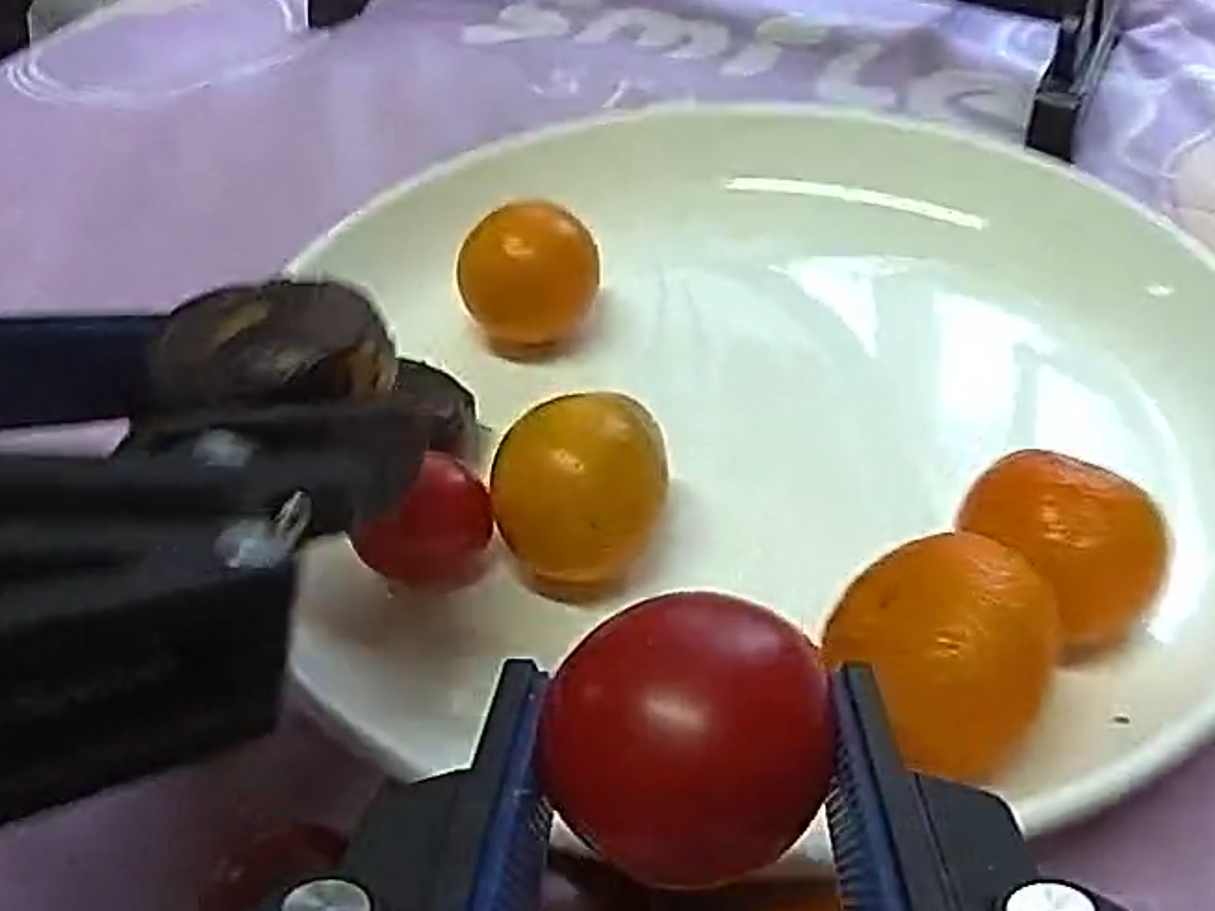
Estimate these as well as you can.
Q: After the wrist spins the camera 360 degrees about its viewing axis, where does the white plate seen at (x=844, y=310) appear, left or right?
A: Right.
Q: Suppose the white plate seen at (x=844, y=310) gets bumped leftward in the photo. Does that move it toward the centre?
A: Yes.
